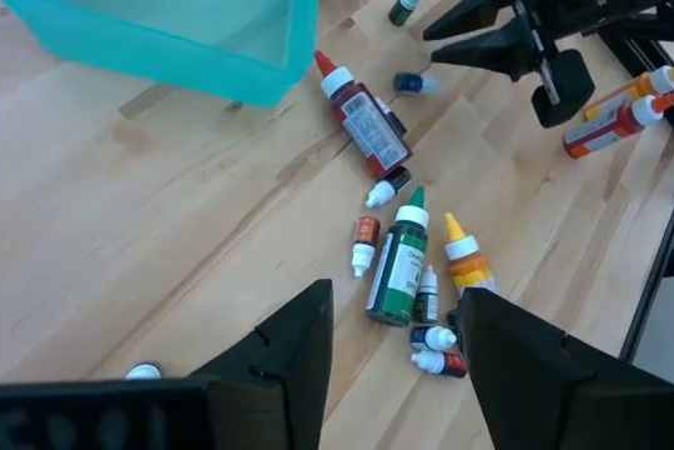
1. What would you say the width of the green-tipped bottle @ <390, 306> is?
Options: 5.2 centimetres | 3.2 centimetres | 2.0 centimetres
3.2 centimetres
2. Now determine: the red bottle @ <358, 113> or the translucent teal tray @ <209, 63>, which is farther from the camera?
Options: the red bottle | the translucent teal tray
the red bottle
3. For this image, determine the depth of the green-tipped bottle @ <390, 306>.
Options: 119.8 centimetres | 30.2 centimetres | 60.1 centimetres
30.2 centimetres
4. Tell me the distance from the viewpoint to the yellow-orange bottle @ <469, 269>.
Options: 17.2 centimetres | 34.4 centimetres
34.4 centimetres
